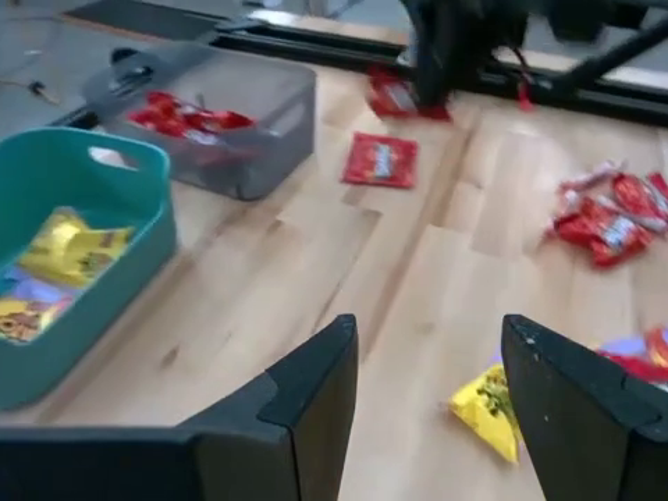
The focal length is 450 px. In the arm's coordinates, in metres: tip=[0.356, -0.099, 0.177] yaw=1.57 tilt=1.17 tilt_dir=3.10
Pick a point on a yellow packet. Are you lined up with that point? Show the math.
Yellow packet: at (480, 401)
Going straight down, the gripper lands: below the image
Gap right in the image ≈ 0.056 m
Gap up in the image ≈ 0.068 m
Image right, in the arm's axes = (cos(yaw), sin(yaw)) = (cos(1.57), sin(1.57)) = (0.001, 1.000)
Image up, in the arm's axes = (-sin(yaw), cos(yaw)) = (-1.000, 0.001)
Move = gap right · image right + gap up · image up = 0.056 · (0.001, 1.000) + 0.068 · (-1.000, 0.001) = (-0.068, 0.056) m
Goal = tip + move = (0.356, -0.099) + (-0.068, 0.056) = (0.288, -0.043) m
Length of the move = √((-0.068)² + 0.056²) = 0.088 m
Lined up (within 0.02 m)? 0.088 ≥ 0.02, so no
